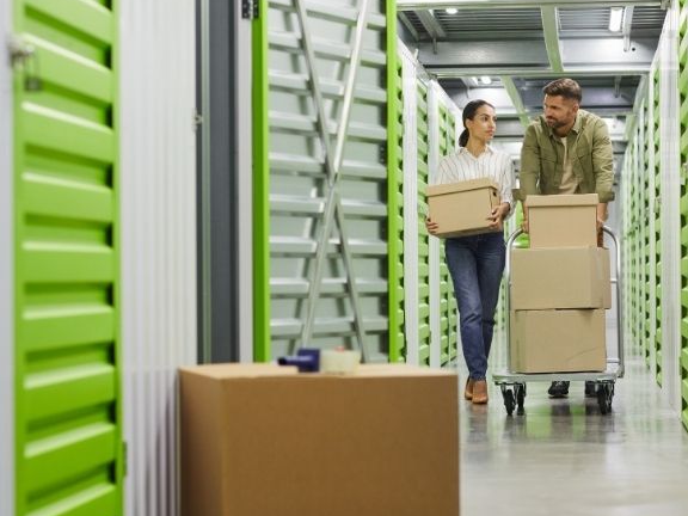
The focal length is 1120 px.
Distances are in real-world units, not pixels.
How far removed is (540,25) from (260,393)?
23.2ft

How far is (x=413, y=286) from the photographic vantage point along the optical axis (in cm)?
788

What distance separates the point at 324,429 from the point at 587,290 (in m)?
2.94

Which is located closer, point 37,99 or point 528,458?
point 37,99

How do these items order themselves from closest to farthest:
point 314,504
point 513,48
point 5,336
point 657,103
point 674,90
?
1. point 5,336
2. point 314,504
3. point 674,90
4. point 657,103
5. point 513,48

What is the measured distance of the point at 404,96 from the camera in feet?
25.3

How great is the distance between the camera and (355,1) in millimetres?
4283

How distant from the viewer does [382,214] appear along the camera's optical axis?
4374mm

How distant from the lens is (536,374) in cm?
547

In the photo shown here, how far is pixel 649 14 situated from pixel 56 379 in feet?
24.4

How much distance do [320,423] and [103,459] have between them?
1.74ft

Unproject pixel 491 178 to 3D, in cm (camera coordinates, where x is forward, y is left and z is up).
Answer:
(561, -74, 40)

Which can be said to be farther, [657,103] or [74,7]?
[657,103]

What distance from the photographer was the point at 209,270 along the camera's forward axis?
3453 millimetres

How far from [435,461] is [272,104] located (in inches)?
57.9

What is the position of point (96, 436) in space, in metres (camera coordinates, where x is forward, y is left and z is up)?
(2.54, 0.57, -0.41)

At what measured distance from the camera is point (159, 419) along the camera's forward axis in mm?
2897

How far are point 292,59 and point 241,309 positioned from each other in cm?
93

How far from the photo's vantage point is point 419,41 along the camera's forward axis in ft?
30.3

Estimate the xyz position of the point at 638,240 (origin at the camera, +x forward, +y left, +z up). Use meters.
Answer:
(9.64, -2.55, 0.15)

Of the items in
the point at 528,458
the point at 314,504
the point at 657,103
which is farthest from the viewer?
the point at 657,103

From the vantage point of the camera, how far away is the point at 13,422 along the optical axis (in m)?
2.18

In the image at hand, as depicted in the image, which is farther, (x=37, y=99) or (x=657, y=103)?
(x=657, y=103)
